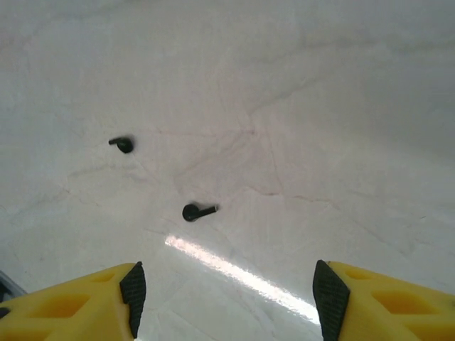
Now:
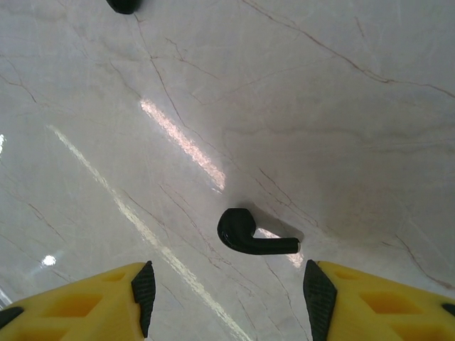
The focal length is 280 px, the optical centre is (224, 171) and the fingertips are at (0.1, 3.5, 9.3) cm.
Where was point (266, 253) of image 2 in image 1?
[204, 214]
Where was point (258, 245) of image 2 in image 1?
[200, 212]
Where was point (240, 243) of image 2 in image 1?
[194, 214]
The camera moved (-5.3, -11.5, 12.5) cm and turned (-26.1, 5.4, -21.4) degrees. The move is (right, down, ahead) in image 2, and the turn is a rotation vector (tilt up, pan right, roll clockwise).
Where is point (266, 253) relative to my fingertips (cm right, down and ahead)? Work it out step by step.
In image 1: (204, 214)
Lens distortion: small
Without the rotation = (204, 214) rotated by (26.1, -5.4, 21.4) degrees = (186, 70)
Parallax in y = 70 - 253 = -183 px
Pixels from centre = 70 - 171 = -101 px
Depth = (focal length * move down - pixels from centre * move ahead) / parallax = (280 * (-11.5) - (-101) * 12.5) / (-183) = (-3220 - (-1262.5)) / (-183) = -1957.5 / (-183) = 10.7 cm
Right of the camera = (x - centre x) * depth / focal length = (266 - 224) * 10.7 / 280 = 1.6 cm
Down from the camera = (y - centre y) * depth / focal length = (253 - 171) * 10.7 / 280 = 3.1 cm
Offset = (right, down, depth) - fingertips = (1.6, 3.1, 10.7) - (0.1, 3.5, 9.3) = (1.5, -0.4, 1.4) cm
If I closed now, would that point be between the fingertips? maybe
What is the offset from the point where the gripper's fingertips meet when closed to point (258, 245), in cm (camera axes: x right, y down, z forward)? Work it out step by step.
In image 1: (200, 212)
Lens distortion: small
Without the rotation = (200, 212) rotated by (26.1, -5.4, 21.4) degrees = (182, 66)
Parallax in y = 66 - 245 = -179 px
Pixels from centre = 66 - 171 = -105 px
Depth = (focal length * move down - pixels from centre * move ahead) / parallax = (280 * (-11.5) - (-105) * 12.5) / (-179) = (-3220 - (-1312.5)) / (-179) = -1907.5 / (-179) = 10.7 cm
Right of the camera = (x - centre x) * depth / focal length = (258 - 224) * 10.7 / 280 = 1.3 cm
Down from the camera = (y - centre y) * depth / focal length = (245 - 171) * 10.7 / 280 = 2.8 cm
Offset = (right, down, depth) - fingertips = (1.3, 2.8, 10.7) - (0.1, 3.5, 9.3) = (1.2, -0.7, 1.4) cm
If I closed now, would that point be between the fingertips? no
